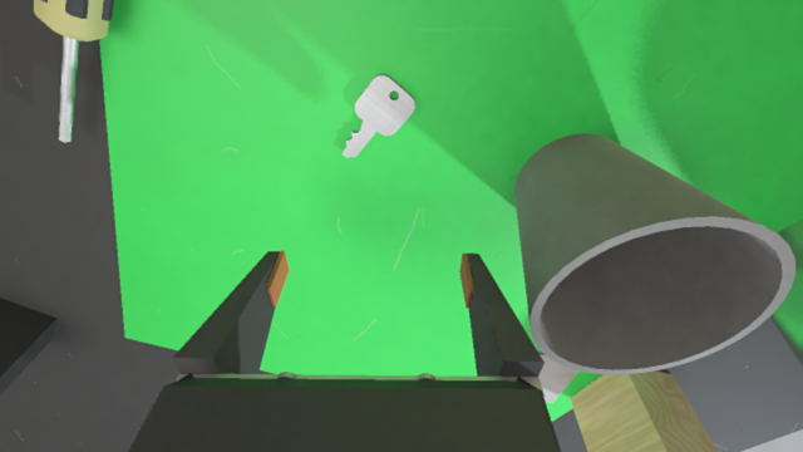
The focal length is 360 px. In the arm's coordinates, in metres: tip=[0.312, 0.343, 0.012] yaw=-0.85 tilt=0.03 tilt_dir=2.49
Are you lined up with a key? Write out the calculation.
Key: pixel (379, 112)
Going straight down, the gripper lands at: (381, 203)
Offset right in the picture ≈ 0.000 m
Offset up in the picture ≈ 0.048 m
Picture right, in the arm's axes = (cos(yaw), sin(yaw)) = (cos(-0.85), sin(-0.85)) = (0.660, -0.751)
Picture up, in the arm's axes = (-sin(yaw), cos(yaw)) = (0.751, 0.660)
Move = offset right · picture right + offset up · picture up = 0.000 · (0.660, -0.751) + 0.048 · (0.751, 0.660) = (0.036, 0.032) m
Goal = tip + move = (0.312, 0.343) + (0.036, 0.032) = (0.348, 0.375) m
Distance to move = √(0.036² + 0.032²) = 0.048 m
Lined up (within 0.02 m)? 0.048 ≥ 0.02, so no
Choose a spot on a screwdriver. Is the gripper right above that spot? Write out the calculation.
Screwdriver: pixel (75, 28)
Going straight down, the gripper lands at: (381, 203)
Offset right in the picture ≈ -0.099 m
Offset up in the picture ≈ 0.078 m
Picture right, in the arm's axes = (cos(yaw), sin(yaw)) = (cos(-0.85), sin(-0.85)) = (0.660, -0.751)
Picture up, in the arm's axes = (-sin(yaw), cos(yaw)) = (0.751, 0.660)
Move = offset right · picture right + offset up · picture up = -0.099 · (0.660, -0.751) + 0.078 · (0.751, 0.660) = (-0.007, 0.126) m
Goal = tip + move = (0.312, 0.343) + (-0.007, 0.126) = (0.305, 0.469) m
Distance to move = √((-0.007)² + 0.126²) = 0.126 m
Lined up (within 0.02 m)? 0.126 ≥ 0.02, so no
